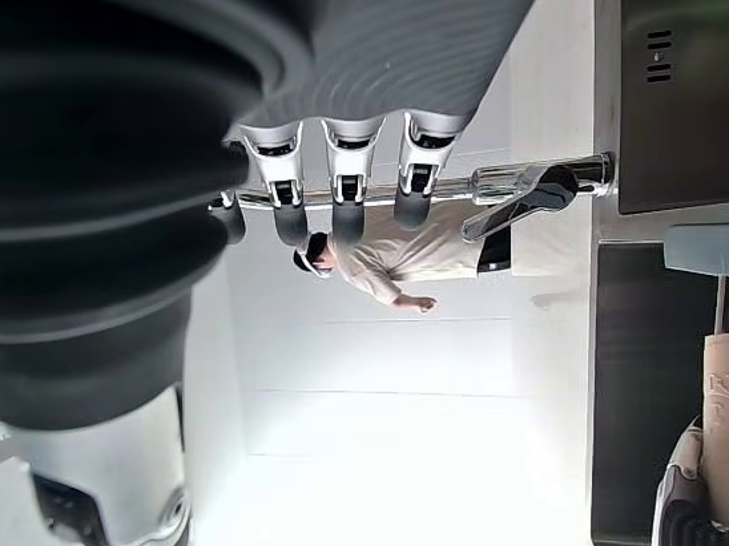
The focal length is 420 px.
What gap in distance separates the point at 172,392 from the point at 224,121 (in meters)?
0.045

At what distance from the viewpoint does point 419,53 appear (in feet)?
0.251

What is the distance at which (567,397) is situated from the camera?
0.666 metres

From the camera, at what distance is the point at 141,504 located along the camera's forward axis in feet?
0.253

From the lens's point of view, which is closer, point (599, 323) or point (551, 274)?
point (599, 323)

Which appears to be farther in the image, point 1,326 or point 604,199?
point 604,199

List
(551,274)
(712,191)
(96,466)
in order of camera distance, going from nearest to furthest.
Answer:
(96,466), (712,191), (551,274)

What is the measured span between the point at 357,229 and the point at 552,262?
64.6cm

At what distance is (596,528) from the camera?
527 mm

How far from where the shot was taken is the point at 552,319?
75.6 cm

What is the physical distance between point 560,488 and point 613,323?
1.136 feet

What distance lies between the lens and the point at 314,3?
6.1cm

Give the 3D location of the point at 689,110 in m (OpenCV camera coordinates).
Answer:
(0.298, -0.149, 0.411)

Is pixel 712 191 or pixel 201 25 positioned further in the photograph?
pixel 712 191

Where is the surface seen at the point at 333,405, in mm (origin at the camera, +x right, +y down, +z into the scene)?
(-206, 871, 2677)

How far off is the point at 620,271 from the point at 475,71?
0.476 m

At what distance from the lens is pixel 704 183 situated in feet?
1.345

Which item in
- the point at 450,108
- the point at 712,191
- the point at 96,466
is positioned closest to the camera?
the point at 96,466

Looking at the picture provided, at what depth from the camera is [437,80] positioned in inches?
3.31

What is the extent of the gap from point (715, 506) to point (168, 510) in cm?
33.8

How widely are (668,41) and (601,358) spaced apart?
1.067ft

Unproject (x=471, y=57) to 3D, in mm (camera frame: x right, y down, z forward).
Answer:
(19, -39, 80)

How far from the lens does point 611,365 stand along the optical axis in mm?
499
